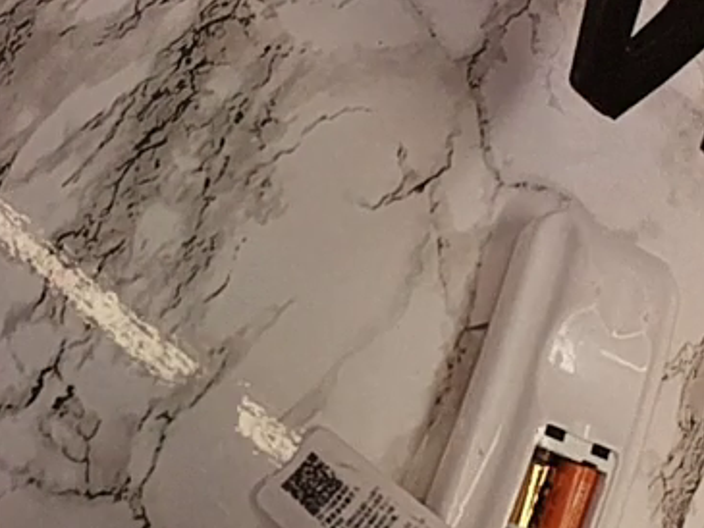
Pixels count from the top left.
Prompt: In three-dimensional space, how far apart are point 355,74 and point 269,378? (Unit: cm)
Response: ~8.3 cm

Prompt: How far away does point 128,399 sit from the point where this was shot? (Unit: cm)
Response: ~13.9 cm

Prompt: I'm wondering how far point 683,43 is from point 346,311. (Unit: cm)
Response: ~10.1 cm

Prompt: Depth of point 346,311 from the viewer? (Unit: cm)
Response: ~15.5 cm

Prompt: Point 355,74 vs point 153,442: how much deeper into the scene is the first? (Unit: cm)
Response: ~3.2 cm

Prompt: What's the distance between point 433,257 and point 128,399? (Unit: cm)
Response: ~8.1 cm

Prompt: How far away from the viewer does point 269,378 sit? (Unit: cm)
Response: ~14.7 cm

